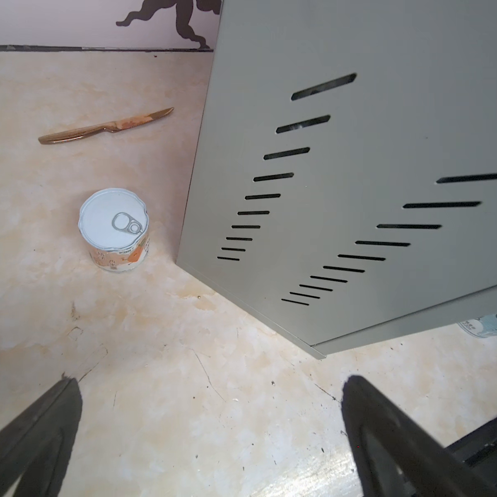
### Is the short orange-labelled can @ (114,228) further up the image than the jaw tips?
Yes.

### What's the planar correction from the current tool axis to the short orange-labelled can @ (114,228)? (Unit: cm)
9.9 centimetres left, 4.0 centimetres down.

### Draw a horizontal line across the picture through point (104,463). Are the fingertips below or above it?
Above.

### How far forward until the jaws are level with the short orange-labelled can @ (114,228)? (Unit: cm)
21.3 centimetres.

